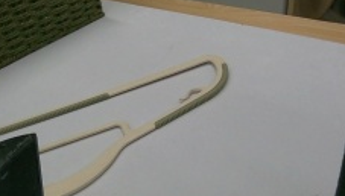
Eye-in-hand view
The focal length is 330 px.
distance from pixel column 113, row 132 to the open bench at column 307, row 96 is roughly 18.6 centimeters
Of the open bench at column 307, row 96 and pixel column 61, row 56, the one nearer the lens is the open bench at column 307, row 96.
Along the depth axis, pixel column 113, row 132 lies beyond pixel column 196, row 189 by 6.4 centimeters.
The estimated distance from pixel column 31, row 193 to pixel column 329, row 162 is 22.7 centimeters.
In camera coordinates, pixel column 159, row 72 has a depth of 38.7 centimeters.
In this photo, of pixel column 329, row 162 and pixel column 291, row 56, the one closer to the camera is pixel column 329, row 162.
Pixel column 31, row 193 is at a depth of 8.4 centimeters.
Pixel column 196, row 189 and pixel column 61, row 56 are 29.7 centimeters apart.
